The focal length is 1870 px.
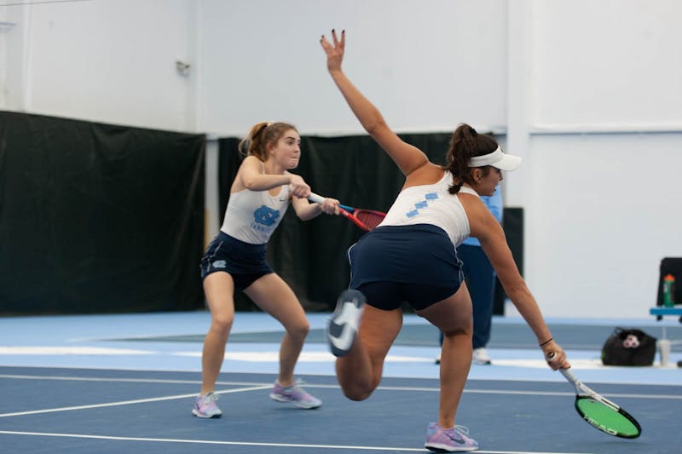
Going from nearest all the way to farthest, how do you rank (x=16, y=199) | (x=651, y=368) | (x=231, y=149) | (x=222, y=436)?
(x=222, y=436) < (x=651, y=368) < (x=16, y=199) < (x=231, y=149)

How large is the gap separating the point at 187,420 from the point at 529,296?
8.76ft

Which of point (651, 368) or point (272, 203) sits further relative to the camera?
point (651, 368)

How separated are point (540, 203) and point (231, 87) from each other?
634cm

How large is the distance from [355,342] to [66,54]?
22.9 m

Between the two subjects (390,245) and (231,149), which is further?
(231,149)

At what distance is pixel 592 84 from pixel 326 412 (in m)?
19.2

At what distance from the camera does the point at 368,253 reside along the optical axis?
23.2 ft

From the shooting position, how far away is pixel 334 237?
102 feet

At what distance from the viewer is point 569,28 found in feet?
94.4

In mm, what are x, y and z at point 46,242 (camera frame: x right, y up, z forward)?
(-4405, -229, 28011)

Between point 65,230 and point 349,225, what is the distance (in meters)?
4.83

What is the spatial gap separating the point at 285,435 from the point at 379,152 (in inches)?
861

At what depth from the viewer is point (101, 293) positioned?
29.6 metres

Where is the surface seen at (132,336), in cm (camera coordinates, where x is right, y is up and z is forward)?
(-232, -122, 2081)

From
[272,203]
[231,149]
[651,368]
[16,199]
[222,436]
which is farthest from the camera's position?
[231,149]

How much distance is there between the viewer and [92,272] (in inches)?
1155

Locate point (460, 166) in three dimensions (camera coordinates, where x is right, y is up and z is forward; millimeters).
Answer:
(470, 238, 7350)

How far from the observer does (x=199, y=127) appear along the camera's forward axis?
108ft

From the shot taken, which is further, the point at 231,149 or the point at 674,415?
the point at 231,149

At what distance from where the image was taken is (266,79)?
1263 inches

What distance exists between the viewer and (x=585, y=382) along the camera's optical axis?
1264 centimetres

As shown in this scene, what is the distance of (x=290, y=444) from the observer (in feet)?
26.6
